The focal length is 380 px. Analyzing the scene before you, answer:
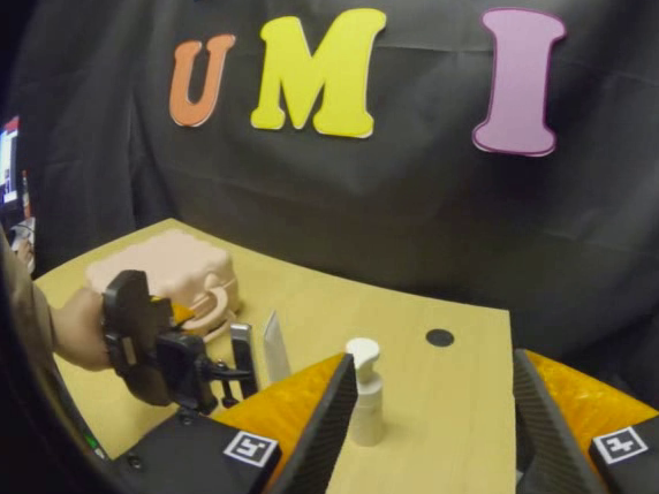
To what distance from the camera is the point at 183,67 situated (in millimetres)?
1003

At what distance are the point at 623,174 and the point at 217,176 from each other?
1.004 meters

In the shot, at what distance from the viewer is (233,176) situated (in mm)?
987

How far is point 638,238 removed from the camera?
0.580 metres

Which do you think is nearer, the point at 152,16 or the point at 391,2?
the point at 391,2

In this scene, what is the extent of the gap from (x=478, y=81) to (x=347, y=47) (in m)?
0.305

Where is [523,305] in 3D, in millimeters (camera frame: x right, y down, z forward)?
(422, 155, 750)

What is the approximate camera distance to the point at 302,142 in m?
0.845

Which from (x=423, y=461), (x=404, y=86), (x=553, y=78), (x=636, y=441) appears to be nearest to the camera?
(x=636, y=441)

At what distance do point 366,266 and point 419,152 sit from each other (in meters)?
0.326

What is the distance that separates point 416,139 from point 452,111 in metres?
0.097

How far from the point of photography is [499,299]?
0.770m

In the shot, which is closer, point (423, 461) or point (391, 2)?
point (423, 461)

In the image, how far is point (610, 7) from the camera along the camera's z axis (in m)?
0.441

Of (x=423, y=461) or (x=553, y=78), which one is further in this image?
(x=553, y=78)

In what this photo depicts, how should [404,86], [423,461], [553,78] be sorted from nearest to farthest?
[423,461] < [553,78] < [404,86]

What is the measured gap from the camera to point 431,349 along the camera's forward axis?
2.159 feet

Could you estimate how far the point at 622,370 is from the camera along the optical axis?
711 mm

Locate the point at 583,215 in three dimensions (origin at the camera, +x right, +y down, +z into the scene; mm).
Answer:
(499, -67, 626)

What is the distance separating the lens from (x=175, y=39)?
101.8cm

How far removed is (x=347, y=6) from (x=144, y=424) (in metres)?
0.988

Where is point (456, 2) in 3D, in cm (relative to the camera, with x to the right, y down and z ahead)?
(22.2, -55.8, 58.1)

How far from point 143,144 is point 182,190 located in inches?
12.24
